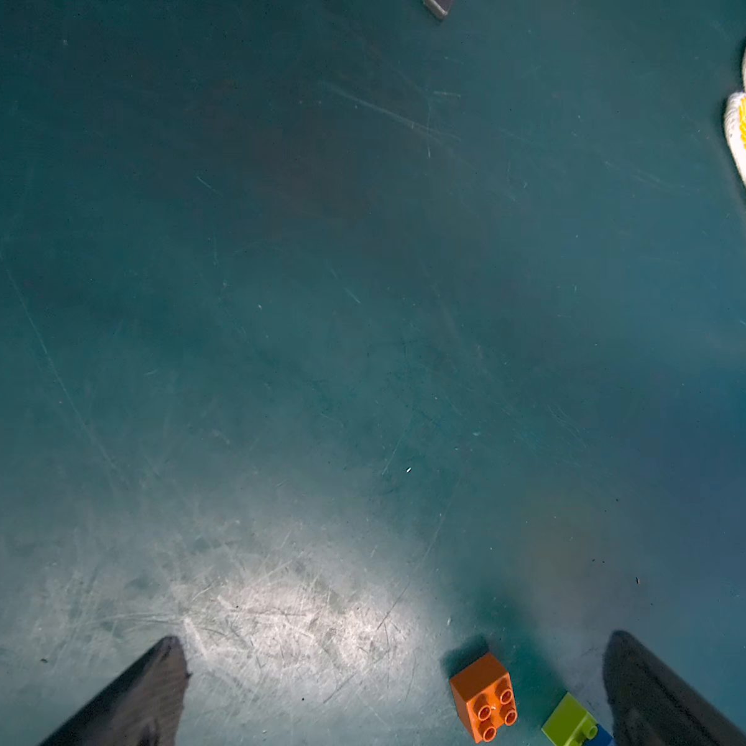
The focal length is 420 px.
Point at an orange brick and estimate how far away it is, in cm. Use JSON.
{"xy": [482, 687], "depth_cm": 24.4}
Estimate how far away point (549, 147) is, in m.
0.228
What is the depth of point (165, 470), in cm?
17.6
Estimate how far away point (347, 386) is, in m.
0.202
